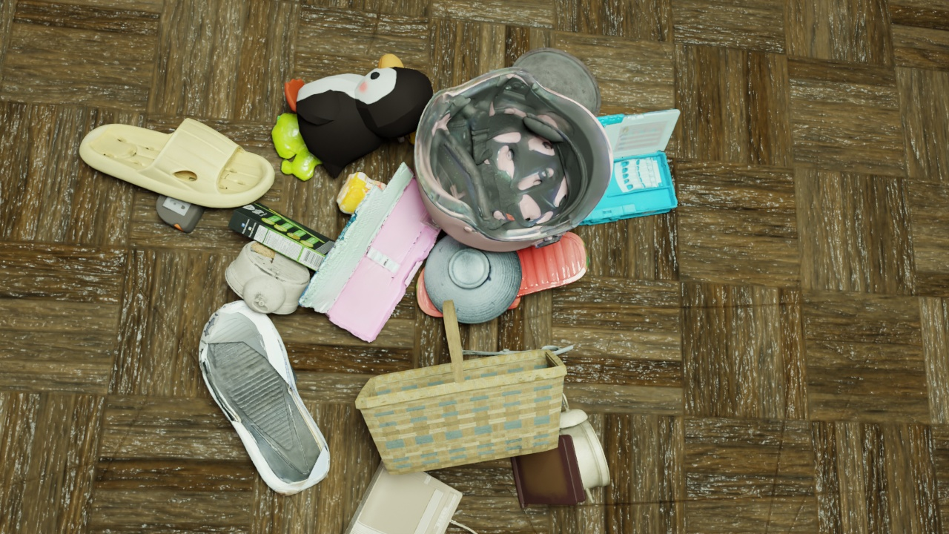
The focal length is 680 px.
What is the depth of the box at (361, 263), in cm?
91.3
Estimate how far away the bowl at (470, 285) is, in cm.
91.8
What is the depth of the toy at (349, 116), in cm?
92.8
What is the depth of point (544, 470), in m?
0.896
